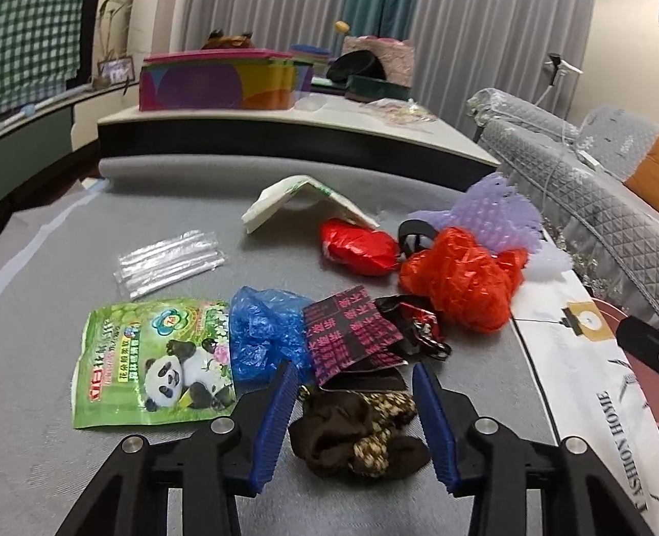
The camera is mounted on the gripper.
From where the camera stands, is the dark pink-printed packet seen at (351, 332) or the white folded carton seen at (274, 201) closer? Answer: the dark pink-printed packet
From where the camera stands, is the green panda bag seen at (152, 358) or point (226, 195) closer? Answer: the green panda bag seen at (152, 358)
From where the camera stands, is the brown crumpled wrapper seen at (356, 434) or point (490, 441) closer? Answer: point (490, 441)
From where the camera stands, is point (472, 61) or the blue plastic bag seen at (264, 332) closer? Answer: the blue plastic bag seen at (264, 332)
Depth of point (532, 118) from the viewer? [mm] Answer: about 1384 millimeters
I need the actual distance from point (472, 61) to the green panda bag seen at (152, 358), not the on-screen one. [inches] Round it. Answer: about 93 inches
